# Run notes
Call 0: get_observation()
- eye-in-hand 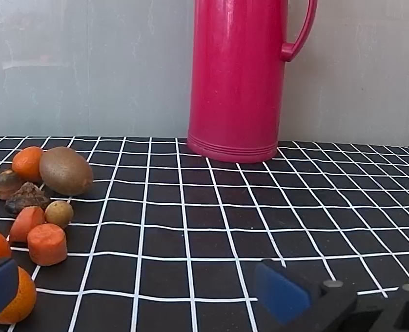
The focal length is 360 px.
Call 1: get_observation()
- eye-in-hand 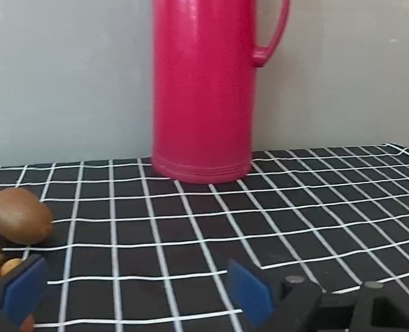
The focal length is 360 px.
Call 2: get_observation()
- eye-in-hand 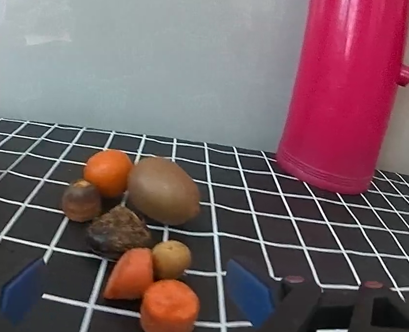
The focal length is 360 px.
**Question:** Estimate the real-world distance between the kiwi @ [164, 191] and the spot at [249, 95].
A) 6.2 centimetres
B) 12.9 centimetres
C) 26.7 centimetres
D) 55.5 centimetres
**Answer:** C

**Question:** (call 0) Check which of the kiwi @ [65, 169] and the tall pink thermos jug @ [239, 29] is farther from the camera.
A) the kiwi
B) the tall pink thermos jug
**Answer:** B

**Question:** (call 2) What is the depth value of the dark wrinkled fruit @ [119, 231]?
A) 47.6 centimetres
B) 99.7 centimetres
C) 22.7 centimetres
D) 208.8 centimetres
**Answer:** C

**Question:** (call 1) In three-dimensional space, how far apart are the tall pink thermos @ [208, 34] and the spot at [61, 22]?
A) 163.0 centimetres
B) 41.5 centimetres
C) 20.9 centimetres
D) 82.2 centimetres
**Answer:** C

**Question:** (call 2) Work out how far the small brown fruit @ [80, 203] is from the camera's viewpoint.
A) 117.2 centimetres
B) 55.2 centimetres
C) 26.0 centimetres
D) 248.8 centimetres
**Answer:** C

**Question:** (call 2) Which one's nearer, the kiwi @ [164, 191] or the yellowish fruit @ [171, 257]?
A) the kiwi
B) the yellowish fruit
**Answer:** B

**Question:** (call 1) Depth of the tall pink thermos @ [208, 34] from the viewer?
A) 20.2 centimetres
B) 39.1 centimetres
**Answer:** B

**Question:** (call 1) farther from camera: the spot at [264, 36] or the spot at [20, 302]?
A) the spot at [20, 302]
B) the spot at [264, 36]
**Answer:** B

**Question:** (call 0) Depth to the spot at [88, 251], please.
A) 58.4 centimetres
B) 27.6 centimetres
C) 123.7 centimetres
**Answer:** B

